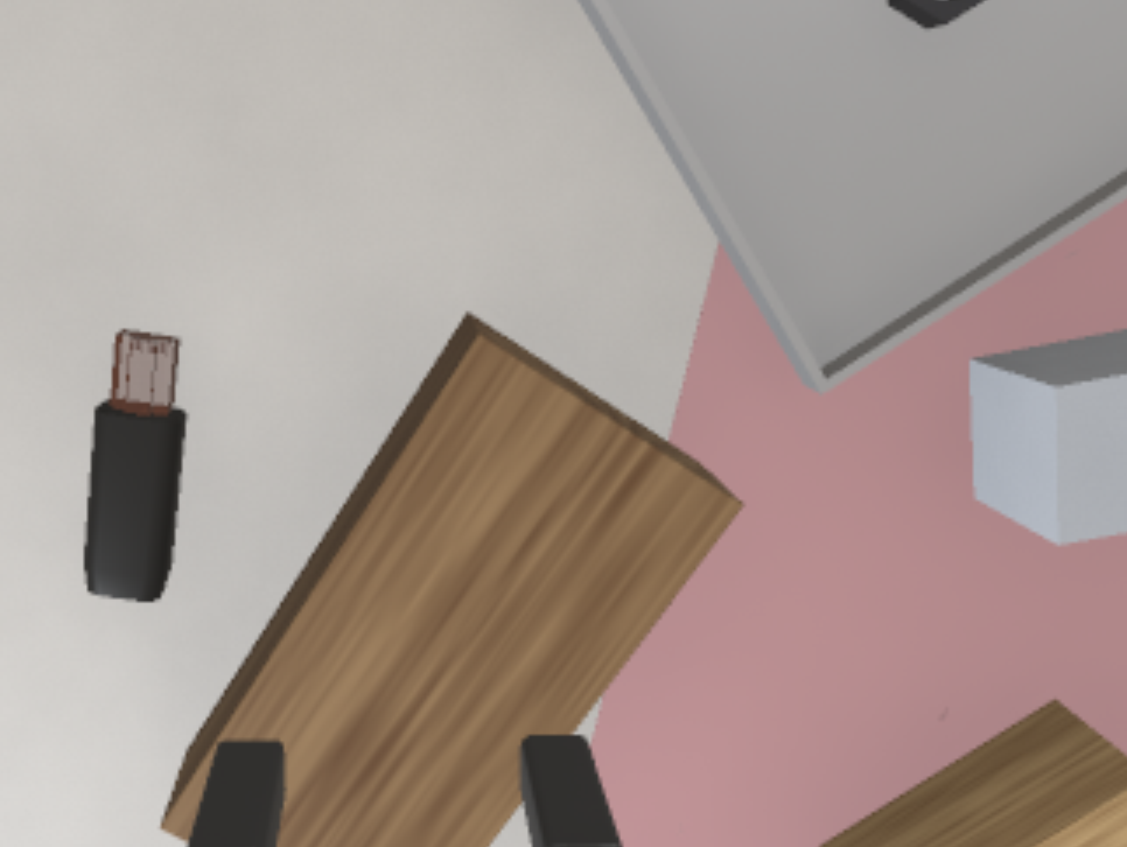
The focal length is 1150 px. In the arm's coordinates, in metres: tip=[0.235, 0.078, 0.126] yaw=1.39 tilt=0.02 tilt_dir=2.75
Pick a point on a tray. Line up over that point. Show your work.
Tray: at (1100, 29)
Spot straight below the gripper: (399, 606)
Error right in the picture ≈ 0.135 m
Error up in the picture ≈ 0.104 m
Picture right, in the arm's axes = (cos(yaw), sin(yaw)) = (cos(1.39), sin(1.39)) = (0.180, 0.984)
Picture up, in the arm's axes = (-sin(yaw), cos(yaw)) = (-0.984, 0.180)
Move = error right × picture right + error up × picture up = 0.135 × (0.180, 0.984) + 0.104 × (-0.984, 0.180) = (-0.078, 0.152) m
Goal = tip + move = (0.235, 0.078) + (-0.078, 0.152) = (0.157, 0.230) m
Length of the move = √((-0.078)² + 0.152²) = 0.171 m
Lined up already (within 0.02 m)? 0.171 ≥ 0.02, so no
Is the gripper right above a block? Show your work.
Block: at (456, 628)
Spot straight below the gripper: (399, 606)
Error right in the picture ≈ 0.011 m
Error up in the picture ≈ -0.004 m
Picture right, in the arm's axes = (cos(yaw), sin(yaw)) = (cos(1.39), sin(1.39)) = (0.180, 0.984)
Picture up, in the arm's axes = (-sin(yaw), cos(yaw)) = (-0.984, 0.180)
Move = error right × picture right + error up × picture up = 0.011 × (0.180, 0.984) + (-0.004) × (-0.984, 0.180) = (0.006, 0.010) m
Goal = tip + move = (0.235, 0.078) + (0.006, 0.010) = (0.241, 0.088) m
Length of the move = √(0.006² + 0.010²) = 0.012 m
Lined up (within 0.02 m)? 0.012 < 0.02, so yes
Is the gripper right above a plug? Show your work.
Plug: at (134, 470)
Spot straight below the gripper: (399, 606)
Error right in the picture ≈ -0.053 m
Error up in the picture ≈ 0.022 m
Picture right, in the arm's axes = (cos(yaw), sin(yaw)) = (cos(1.39), sin(1.39)) = (0.180, 0.984)
Picture up, in the arm's axes = (-sin(yaw), cos(yaw)) = (-0.984, 0.180)
Move = error right × picture right + error up × picture up = -0.053 × (0.180, 0.984) + 0.022 × (-0.984, 0.180) = (-0.031, -0.048) m
Goal = tip + move = (0.235, 0.078) + (-0.031, -0.048) = (0.204, 0.030) m
Length of the move = √((-0.031)² + (-0.048)²) = 0.057 m
Lined up (within 0.02 m)? 0.057 ≥ 0.02, so no
